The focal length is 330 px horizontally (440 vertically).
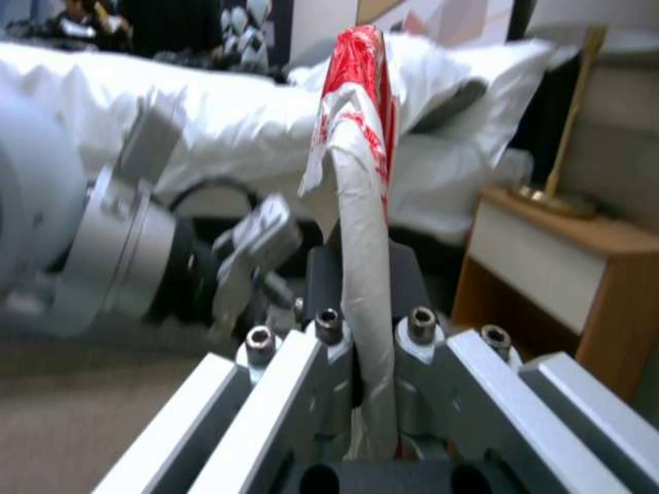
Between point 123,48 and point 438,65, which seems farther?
point 123,48

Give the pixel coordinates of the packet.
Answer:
(360,158)

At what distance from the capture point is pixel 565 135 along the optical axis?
2.990 feet

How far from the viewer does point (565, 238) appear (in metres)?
0.764

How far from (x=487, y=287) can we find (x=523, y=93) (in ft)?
1.582

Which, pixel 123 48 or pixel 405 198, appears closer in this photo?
pixel 405 198

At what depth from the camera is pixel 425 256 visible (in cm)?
107.8

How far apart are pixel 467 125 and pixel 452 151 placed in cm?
14.7

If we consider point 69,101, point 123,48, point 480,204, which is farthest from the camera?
point 123,48

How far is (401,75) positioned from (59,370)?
102.6 cm

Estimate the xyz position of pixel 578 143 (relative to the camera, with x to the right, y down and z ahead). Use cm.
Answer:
(78.7, -24.7, 104.5)

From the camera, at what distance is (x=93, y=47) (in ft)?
4.007

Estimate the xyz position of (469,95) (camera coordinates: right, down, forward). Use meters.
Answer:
(0.445, -0.359, 1.052)

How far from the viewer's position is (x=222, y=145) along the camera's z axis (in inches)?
26.91

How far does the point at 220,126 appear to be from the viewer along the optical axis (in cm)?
68.7

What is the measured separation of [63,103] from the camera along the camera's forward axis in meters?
0.650

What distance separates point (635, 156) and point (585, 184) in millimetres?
136

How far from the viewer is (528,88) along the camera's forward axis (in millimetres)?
1059
